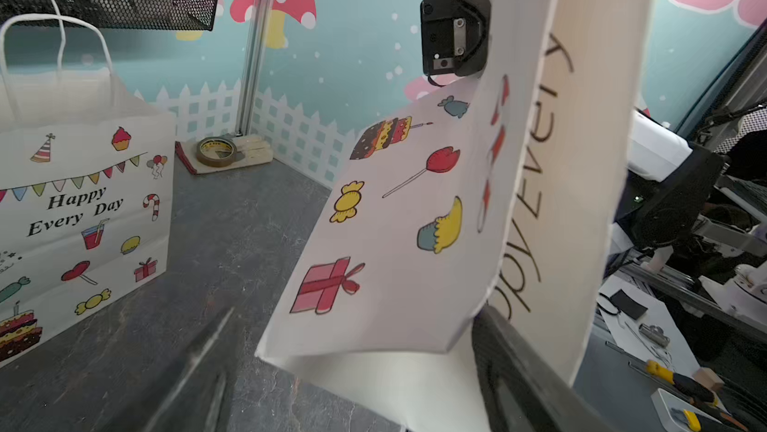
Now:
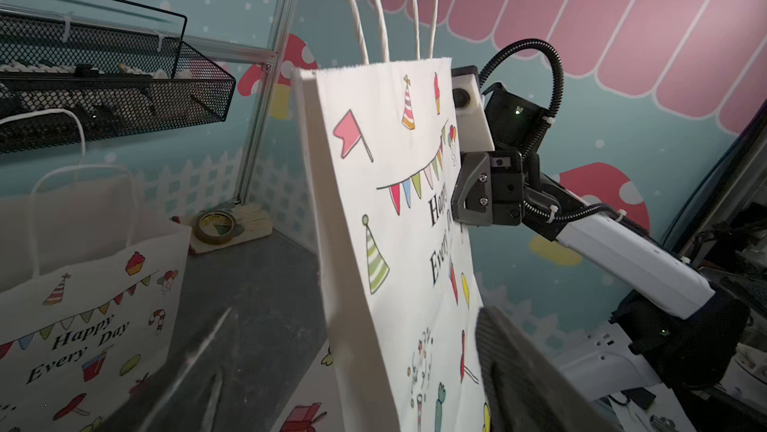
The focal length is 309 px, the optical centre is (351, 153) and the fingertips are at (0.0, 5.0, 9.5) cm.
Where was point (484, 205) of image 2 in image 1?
[459, 56]
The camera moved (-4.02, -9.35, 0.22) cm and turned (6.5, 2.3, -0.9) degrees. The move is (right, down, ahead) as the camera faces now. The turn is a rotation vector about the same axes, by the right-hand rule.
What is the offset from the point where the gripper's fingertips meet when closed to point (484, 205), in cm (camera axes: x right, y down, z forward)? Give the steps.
In image 1: (459, 56)
Lens distortion: small, but non-square pixels can throw off triangulation
Depth ≈ 28.3 cm
Right of the camera ≈ 12.1 cm
Down from the camera ≈ 4.5 cm
From the fingertips = (right, down, depth) − fingertips = (12.1, 4.5, 28.3) − (0.0, 5.0, 9.5) = (12.1, -0.5, 18.8) cm
Between the fingers? no
